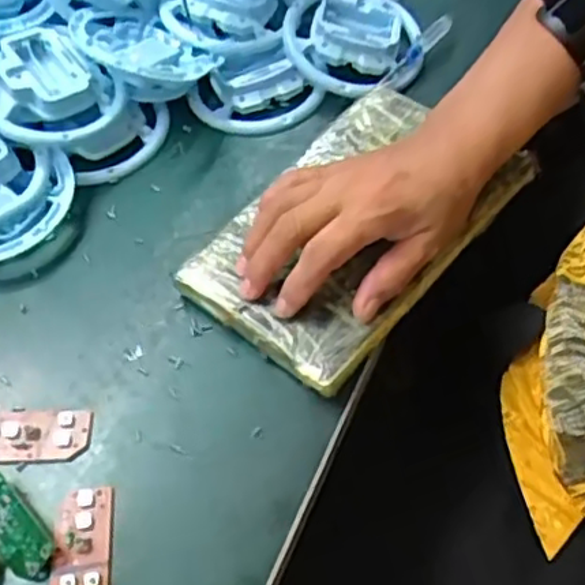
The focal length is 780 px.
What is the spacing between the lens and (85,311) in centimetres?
48.6

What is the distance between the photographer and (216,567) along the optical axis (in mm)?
401

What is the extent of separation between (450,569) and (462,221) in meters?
0.223

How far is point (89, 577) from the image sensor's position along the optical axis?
1.293 feet

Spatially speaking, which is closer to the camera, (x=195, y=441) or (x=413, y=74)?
(x=195, y=441)

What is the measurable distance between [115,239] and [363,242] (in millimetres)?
183

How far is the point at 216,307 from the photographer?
45.5cm

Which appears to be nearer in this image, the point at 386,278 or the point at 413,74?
the point at 386,278

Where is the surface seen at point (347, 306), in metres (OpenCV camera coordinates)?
(0.031, 0.008, 0.445)

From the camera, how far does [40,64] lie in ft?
1.715

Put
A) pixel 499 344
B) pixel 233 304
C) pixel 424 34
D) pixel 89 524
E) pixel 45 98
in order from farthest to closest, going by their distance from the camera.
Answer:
1. pixel 499 344
2. pixel 424 34
3. pixel 45 98
4. pixel 233 304
5. pixel 89 524

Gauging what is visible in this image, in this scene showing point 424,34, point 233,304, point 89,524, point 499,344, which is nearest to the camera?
point 89,524

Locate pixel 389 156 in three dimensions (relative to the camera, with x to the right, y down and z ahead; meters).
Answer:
(0.056, -0.079, 0.445)

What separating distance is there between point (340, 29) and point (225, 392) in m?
0.279

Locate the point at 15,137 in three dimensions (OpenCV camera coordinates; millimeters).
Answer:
(-180, -101, 509)

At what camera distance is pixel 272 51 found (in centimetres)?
57.1

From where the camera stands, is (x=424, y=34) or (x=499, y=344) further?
(x=499, y=344)

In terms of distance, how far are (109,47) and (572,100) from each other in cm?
31.0

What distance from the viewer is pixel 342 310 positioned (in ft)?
1.458

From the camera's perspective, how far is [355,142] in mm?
512

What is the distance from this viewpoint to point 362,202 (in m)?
0.418

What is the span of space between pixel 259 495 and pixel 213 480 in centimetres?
2.7

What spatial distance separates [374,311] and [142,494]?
0.160 metres
